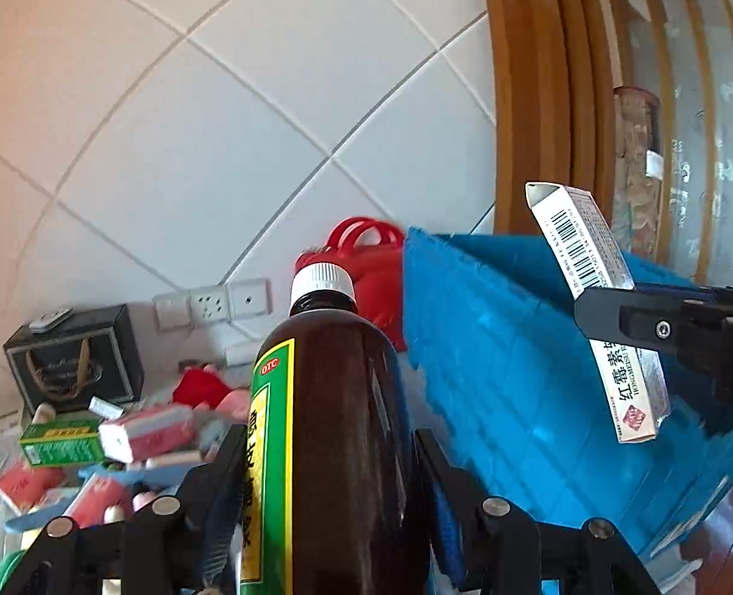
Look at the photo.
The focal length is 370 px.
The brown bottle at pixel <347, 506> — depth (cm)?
7.9 cm
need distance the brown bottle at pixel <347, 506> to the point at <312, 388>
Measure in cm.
3.5 cm
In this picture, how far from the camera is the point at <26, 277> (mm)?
535 mm
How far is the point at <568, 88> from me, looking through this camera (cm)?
78.0 cm
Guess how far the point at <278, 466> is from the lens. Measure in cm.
8.7 cm
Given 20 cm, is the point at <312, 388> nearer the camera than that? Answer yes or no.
Yes
